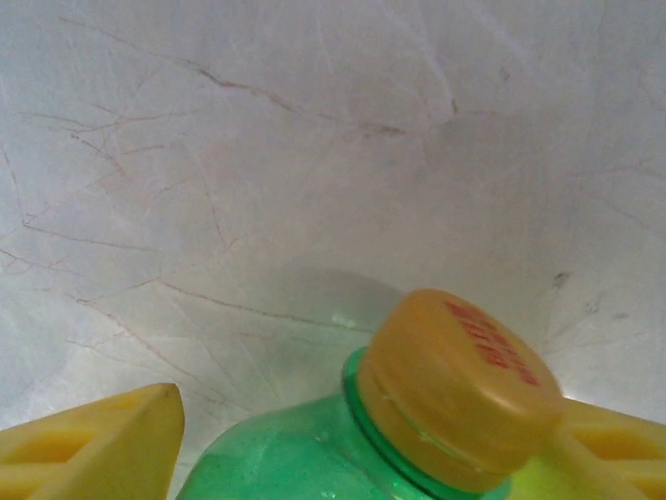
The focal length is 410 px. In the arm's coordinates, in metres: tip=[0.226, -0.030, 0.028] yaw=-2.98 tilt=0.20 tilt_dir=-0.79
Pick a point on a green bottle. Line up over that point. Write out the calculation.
Green bottle: at (389, 438)
Where the gripper would land: (330, 406)
Gap right in the image ≈ 0.013 m
Gap up in the image ≈ 0.011 m (measured in the arm's xy plane; from this camera angle, the point appears below the landing spot)
Image right, in the arm's axes = (cos(yaw), sin(yaw)) = (cos(-2.98), sin(-2.98)) = (-0.987, -0.161)
Image up, in the arm's axes = (-sin(yaw), cos(yaw)) = (0.161, -0.987)
Move = gap right × image right + gap up × image up = 0.013 × (-0.987, -0.161) + 0.011 × (0.161, -0.987) = (-0.011, -0.013) m
New position = tip + move = (0.226, -0.030) + (-0.011, -0.013) = (0.215, -0.043) m
Length of the move = √((-0.011)² + (-0.013)²) = 0.017 m
Already lined up (within 0.02 m)? 0.017 < 0.02, so yes
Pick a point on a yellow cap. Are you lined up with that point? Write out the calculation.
Yellow cap: at (454, 390)
Where the gripper would land: (330, 406)
Gap right in the image ≈ 0.023 m
Gap up in the image ≈ 0.021 m
Image right, in the arm's axes = (cos(yaw), sin(yaw)) = (cos(-2.98), sin(-2.98)) = (-0.987, -0.161)
Image up, in the arm's axes = (-sin(yaw), cos(yaw)) = (0.161, -0.987)
Move = gap right × image right + gap up × image up = 0.023 × (-0.987, -0.161) + 0.021 × (0.161, -0.987) = (-0.019, -0.024) m
New position = tip + move = (0.226, -0.030) + (-0.019, -0.024) = (0.207, -0.054) m
Length of the move = √((-0.019)² + (-0.024)²) = 0.031 m
Lined up (within 0.02 m)? 0.031 ≥ 0.02, so no
